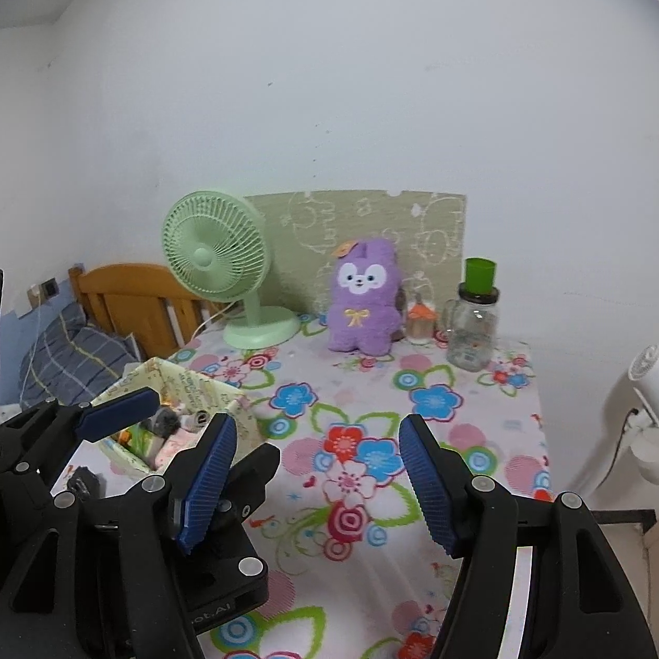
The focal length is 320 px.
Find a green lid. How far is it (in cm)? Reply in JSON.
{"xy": [480, 271], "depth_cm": 44.1}
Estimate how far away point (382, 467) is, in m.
0.37
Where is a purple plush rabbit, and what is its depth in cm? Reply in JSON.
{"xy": [364, 318], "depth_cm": 56.7}
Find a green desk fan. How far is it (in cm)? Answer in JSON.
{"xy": [216, 250], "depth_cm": 50.3}
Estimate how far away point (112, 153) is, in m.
0.77
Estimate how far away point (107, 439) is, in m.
0.30
